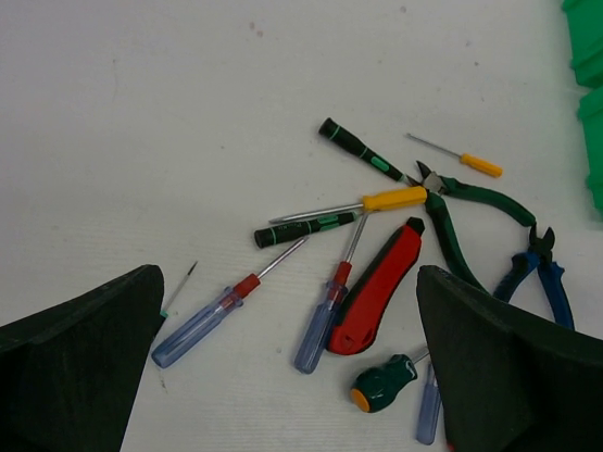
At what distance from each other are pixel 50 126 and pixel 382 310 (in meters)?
0.324

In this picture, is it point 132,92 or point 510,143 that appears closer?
point 132,92

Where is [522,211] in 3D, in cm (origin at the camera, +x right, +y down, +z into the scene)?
(23.7, -1.6, 45.2)

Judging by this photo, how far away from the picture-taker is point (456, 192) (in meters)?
0.435

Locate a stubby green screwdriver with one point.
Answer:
(384, 378)

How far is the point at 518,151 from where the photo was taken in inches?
19.08

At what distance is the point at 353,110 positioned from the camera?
436mm

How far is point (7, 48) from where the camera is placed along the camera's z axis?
35.7 centimetres

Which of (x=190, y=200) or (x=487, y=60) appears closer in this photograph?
(x=190, y=200)

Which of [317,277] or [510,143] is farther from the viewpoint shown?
[510,143]

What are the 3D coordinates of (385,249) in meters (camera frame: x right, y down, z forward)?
(0.078, 0.022, 0.396)

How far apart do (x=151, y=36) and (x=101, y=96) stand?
0.250 feet

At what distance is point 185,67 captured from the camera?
0.396 m

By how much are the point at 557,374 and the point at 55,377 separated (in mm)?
94

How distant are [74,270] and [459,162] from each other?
15.17 inches

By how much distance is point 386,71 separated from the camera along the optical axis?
45.8 cm

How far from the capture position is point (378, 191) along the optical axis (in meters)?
0.422

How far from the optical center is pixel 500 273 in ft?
1.445
